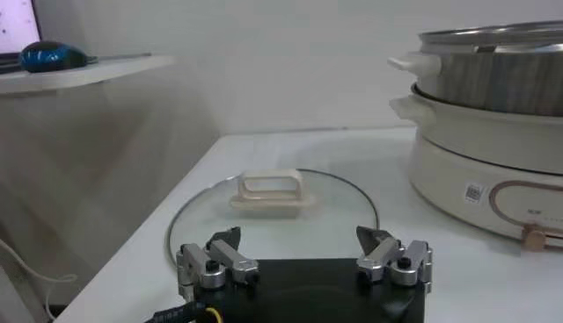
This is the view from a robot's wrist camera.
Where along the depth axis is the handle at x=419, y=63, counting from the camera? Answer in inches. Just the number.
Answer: 13.4
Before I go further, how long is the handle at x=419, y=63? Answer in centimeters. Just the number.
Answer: 6.0
